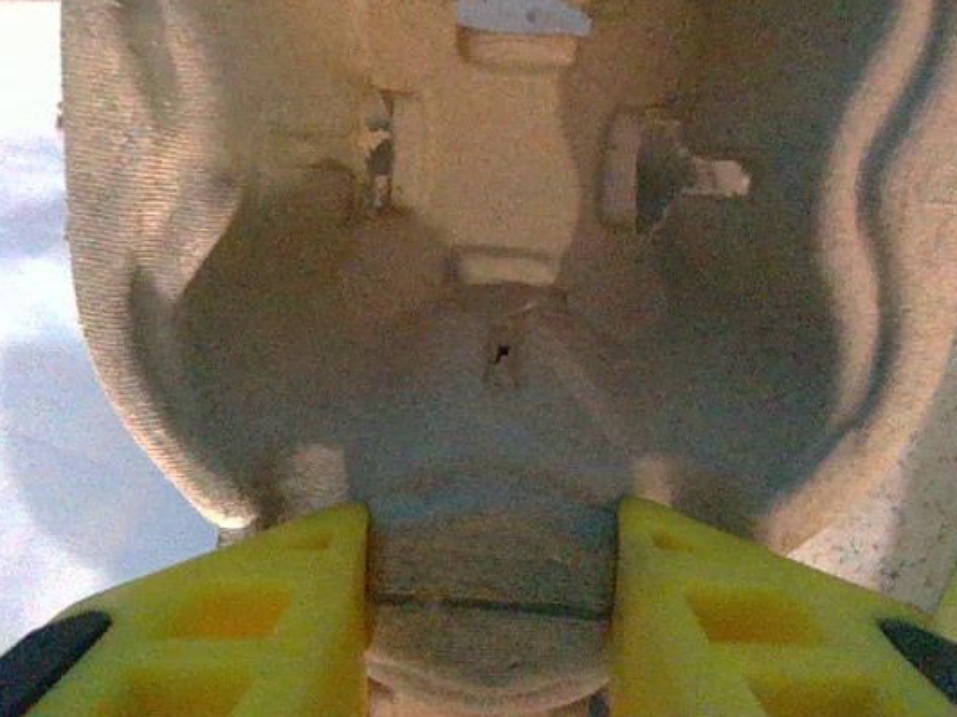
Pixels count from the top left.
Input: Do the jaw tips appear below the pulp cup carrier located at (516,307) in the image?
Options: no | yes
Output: yes
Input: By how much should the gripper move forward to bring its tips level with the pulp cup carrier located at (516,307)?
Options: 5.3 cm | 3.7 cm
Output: 3.7 cm
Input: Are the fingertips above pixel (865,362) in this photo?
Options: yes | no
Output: no
